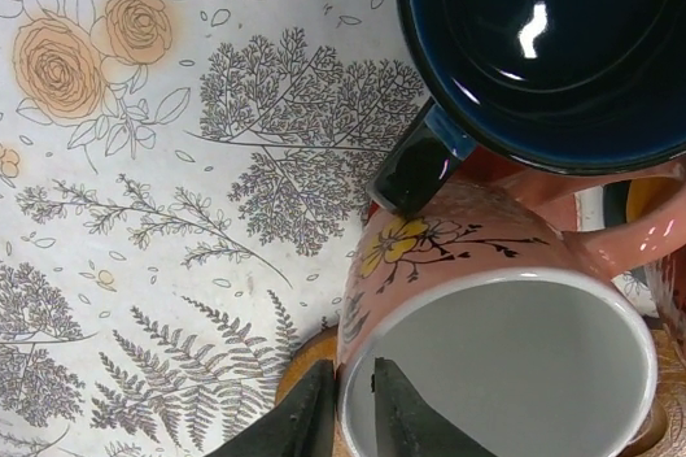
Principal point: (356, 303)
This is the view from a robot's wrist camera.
> camera frame (x right, y down, z forward): where is the pink floral mug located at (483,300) relative to the fingertip point, in cm?
4.1, -1.9, 2.9
> What is the position of the handle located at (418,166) relative to the gripper's fingertip point, as x, y, z in cm with camera axes x right, y down, z forward?
1.6, -5.3, -0.6
